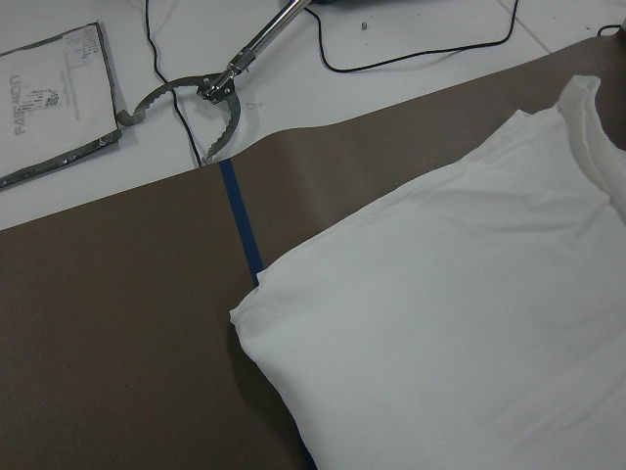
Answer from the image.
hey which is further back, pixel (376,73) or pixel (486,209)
pixel (376,73)
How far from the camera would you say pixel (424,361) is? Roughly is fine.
275 mm
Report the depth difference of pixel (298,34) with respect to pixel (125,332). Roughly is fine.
310 mm
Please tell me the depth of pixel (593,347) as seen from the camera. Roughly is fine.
268 mm
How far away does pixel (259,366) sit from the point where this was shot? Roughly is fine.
274 mm
